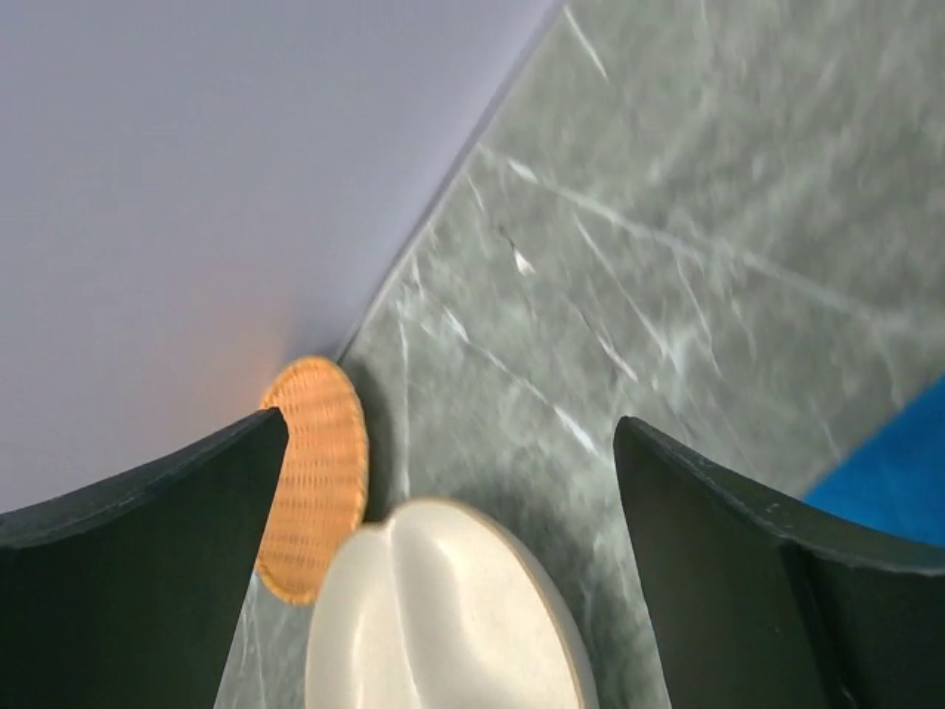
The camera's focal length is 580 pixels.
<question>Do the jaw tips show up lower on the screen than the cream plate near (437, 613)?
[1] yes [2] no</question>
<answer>2</answer>
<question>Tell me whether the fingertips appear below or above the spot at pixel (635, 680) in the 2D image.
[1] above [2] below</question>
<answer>1</answer>
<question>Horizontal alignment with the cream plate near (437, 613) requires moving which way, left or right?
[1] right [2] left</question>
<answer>2</answer>
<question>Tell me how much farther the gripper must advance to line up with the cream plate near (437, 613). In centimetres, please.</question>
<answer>0.7 cm</answer>
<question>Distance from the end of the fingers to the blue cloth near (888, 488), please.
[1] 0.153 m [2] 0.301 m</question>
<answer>1</answer>
